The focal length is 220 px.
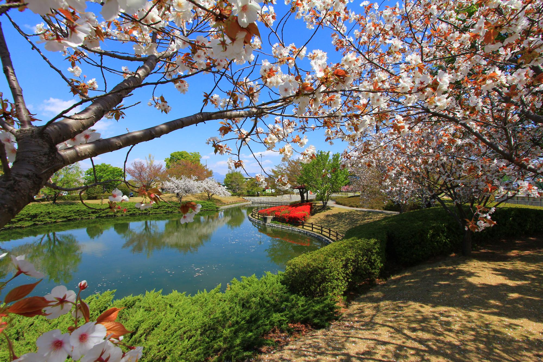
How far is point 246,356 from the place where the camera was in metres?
3.40

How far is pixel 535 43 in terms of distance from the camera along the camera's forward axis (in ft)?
7.86

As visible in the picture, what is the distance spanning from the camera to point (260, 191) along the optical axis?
44.6 metres

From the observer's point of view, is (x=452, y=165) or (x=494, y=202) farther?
(x=494, y=202)

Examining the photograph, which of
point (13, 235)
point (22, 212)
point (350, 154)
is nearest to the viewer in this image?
point (350, 154)

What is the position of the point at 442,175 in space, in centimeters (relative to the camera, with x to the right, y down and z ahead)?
(460, -16, 605)

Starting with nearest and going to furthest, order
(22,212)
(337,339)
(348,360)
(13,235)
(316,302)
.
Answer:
(348,360) → (337,339) → (316,302) → (13,235) → (22,212)

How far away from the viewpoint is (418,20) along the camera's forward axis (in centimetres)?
420

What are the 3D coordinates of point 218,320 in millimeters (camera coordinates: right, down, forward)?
(-879, 2313, 3738)

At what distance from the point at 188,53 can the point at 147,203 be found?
1415 mm

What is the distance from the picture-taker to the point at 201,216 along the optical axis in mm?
22656

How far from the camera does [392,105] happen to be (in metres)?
3.50

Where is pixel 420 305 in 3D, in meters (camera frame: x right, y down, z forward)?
(2.74, 2.29, 4.14)

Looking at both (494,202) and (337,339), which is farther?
(494,202)

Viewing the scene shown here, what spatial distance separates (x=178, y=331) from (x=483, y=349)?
165 inches

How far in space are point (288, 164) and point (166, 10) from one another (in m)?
24.0

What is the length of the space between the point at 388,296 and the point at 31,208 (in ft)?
88.7

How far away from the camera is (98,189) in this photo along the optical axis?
27375mm

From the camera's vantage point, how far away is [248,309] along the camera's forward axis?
4.27 m

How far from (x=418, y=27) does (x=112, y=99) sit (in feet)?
17.8

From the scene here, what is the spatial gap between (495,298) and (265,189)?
465 centimetres

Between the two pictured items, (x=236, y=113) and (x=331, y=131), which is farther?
(x=331, y=131)

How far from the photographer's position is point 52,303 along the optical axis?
2.46 feet
